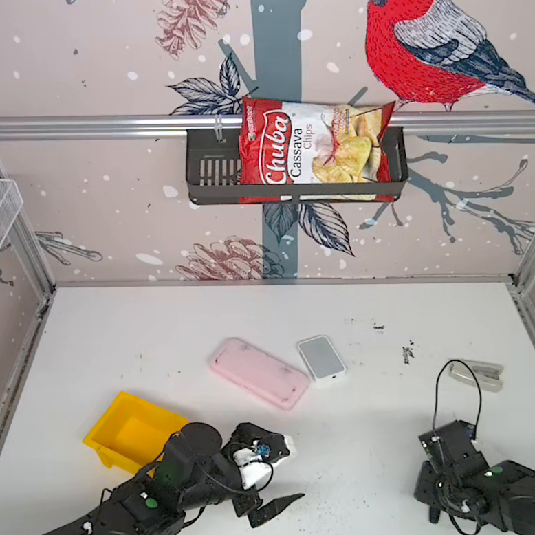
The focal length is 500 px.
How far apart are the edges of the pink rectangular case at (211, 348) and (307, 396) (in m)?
0.229
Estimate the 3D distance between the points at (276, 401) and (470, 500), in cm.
43.0
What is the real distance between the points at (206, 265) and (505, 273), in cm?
76.2
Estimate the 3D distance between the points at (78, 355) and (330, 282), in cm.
62.8
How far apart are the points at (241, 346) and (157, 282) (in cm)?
33.2
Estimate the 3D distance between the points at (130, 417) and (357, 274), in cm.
65.4
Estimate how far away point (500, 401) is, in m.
1.021
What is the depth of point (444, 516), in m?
0.868
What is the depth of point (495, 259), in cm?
122.0
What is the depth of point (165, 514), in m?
0.616
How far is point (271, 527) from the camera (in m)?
0.861
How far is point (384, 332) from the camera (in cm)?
113.8
